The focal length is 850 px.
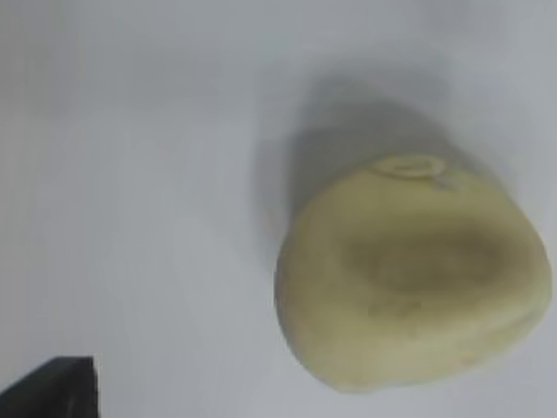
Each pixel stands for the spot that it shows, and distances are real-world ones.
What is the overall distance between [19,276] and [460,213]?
0.12 m

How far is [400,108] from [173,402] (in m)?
0.10

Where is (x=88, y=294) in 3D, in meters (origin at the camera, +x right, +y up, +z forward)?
(-0.050, -0.023, 0.233)

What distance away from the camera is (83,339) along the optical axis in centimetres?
23.6

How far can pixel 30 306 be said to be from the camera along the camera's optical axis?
9.32 inches

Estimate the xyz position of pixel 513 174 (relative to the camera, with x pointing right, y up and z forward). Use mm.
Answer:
(58, 8, 207)

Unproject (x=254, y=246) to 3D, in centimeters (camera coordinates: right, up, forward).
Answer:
(-0.6, -1.0, 22.3)

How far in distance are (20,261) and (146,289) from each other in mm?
34

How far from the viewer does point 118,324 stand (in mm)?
233

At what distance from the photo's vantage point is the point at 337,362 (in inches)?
7.16

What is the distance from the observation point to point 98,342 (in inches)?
9.26

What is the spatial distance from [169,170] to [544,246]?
0.320 ft

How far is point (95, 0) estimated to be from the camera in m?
0.22

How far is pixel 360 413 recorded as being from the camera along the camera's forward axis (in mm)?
228

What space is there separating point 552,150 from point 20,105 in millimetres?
136

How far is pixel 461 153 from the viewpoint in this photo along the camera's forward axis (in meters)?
0.21

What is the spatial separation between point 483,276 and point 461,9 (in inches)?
2.64

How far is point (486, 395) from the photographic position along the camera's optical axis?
221 mm
